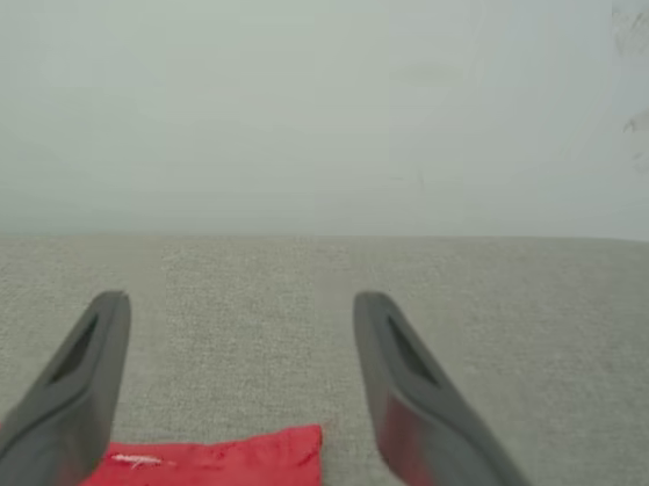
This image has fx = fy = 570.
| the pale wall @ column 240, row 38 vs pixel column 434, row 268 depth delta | 135 mm. |
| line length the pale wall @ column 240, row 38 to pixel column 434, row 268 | 283 mm. |
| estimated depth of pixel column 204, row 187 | 587 mm. |
